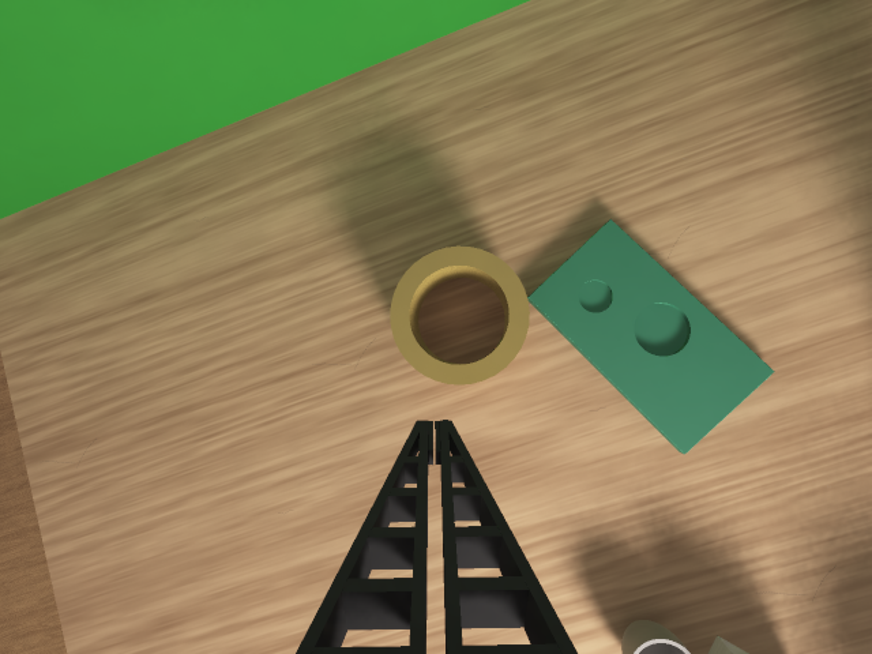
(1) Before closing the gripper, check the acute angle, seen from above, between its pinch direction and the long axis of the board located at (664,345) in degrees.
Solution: 47
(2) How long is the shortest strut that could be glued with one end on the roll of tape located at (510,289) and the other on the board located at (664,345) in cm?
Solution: 0.6
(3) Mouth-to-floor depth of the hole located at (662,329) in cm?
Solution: 0.5
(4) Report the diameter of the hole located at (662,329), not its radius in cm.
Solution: 4.4
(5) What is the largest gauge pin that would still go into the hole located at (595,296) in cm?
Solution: 2.8
